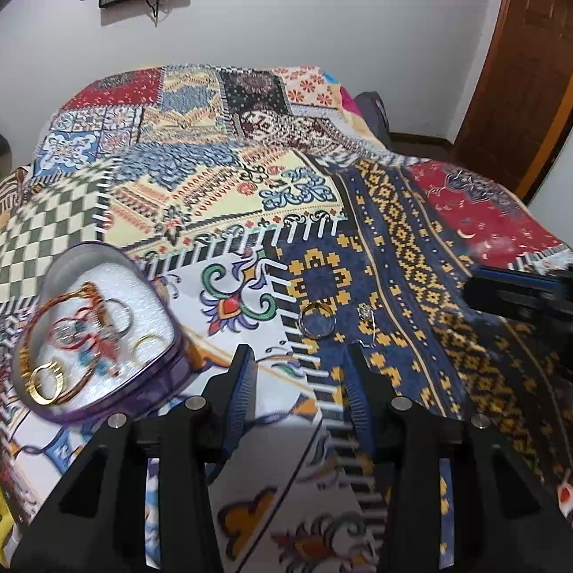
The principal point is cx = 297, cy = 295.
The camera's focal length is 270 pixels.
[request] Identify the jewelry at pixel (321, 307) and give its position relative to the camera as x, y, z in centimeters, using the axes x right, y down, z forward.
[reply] 1.3, 1.4, 16.2
